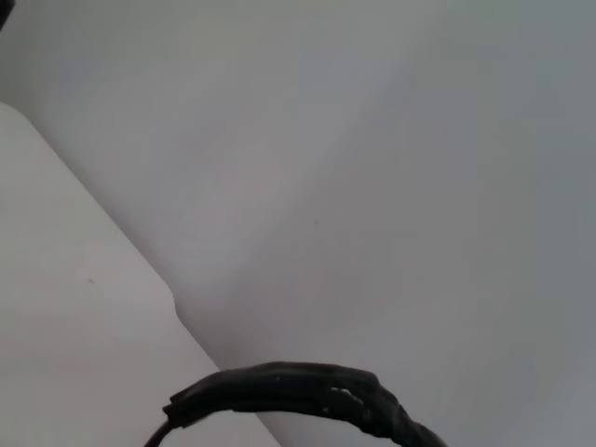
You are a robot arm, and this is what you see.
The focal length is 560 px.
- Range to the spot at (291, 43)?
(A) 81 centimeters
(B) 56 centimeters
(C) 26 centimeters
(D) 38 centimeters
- (B)
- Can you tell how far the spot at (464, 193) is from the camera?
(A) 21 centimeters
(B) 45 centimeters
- (B)
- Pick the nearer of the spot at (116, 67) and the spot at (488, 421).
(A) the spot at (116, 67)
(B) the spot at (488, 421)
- (B)
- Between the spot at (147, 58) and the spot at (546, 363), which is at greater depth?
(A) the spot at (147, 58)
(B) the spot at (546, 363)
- (A)
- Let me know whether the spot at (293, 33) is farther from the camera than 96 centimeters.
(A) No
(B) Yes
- (A)
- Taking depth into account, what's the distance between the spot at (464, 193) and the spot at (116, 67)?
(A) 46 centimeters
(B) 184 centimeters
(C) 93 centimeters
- (A)
